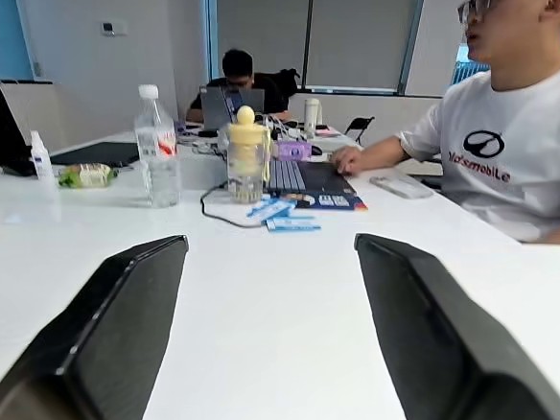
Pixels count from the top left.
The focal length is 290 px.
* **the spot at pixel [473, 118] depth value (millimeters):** 777
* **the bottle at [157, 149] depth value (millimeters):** 563
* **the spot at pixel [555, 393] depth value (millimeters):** 44
